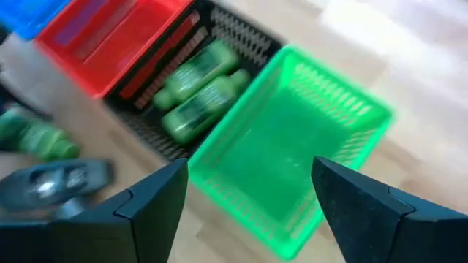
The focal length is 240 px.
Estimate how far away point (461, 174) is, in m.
0.229
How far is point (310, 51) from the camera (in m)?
0.276
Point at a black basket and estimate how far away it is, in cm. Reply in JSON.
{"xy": [207, 23], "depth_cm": 27.0}
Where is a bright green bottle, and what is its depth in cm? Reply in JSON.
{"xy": [30, 137], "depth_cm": 26.0}
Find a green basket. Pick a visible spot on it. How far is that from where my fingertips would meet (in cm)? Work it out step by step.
Where the fingertips would meet: at (255, 171), depth ≈ 10.9 cm
Green basket: at (303, 116), depth ≈ 25.8 cm
Ahead = object depth − fingertip depth = 25.8 − 10.9 = 14.9 cm
Right of the fingertips ≈ 6.6 cm
Down from the fingertips ≈ -3.4 cm
Straight-line distance = √(ahead² + right² + down²) = √(14.9² + 6.6² + (-3.4)²) = 16.6 cm
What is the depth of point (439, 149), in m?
0.237
